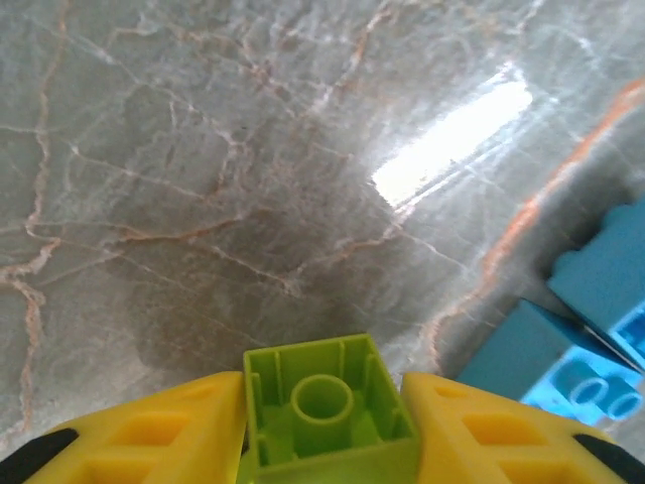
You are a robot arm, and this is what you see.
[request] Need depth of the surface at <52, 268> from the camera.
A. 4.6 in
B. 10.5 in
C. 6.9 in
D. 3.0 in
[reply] D
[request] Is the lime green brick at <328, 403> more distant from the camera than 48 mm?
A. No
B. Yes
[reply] B
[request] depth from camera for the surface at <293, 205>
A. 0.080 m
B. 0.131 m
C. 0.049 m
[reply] A
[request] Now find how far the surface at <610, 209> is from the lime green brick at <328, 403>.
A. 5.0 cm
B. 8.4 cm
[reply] B
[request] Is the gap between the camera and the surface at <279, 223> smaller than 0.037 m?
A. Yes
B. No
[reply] B
